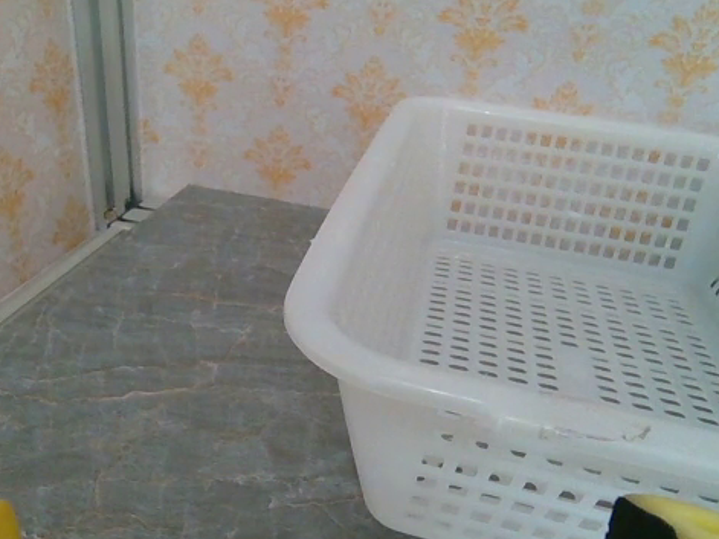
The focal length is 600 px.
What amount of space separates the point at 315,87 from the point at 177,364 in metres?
0.268

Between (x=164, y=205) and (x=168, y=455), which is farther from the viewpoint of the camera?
(x=164, y=205)

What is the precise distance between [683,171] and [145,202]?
0.428 meters

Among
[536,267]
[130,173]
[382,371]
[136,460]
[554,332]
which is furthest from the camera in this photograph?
[130,173]

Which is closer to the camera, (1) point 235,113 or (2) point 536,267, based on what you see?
(2) point 536,267

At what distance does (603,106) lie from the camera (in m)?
0.456

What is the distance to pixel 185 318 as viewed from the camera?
349 mm

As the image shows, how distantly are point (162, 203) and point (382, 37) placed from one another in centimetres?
23.5

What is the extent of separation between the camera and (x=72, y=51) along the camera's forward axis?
0.459 metres

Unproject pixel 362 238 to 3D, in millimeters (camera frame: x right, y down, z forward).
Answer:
(1, -12, 242)

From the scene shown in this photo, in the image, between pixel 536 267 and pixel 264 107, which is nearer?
pixel 536 267

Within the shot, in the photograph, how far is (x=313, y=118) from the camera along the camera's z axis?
0.495 meters

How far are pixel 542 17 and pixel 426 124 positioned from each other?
0.355ft

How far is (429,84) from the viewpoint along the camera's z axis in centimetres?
46.9

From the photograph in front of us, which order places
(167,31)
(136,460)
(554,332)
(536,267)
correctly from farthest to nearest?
(167,31) → (536,267) → (554,332) → (136,460)

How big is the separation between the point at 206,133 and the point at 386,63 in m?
0.163

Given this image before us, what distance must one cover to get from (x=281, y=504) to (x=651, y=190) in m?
0.346

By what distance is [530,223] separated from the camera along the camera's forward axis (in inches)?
18.15

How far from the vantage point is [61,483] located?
0.758 feet

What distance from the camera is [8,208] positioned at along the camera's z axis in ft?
1.366

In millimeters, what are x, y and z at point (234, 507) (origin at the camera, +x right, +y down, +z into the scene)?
(-51, 97, 234)

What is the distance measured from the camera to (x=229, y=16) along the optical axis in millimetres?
471

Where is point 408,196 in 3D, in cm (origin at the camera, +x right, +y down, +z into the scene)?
(2.9, -4.4, 37.5)
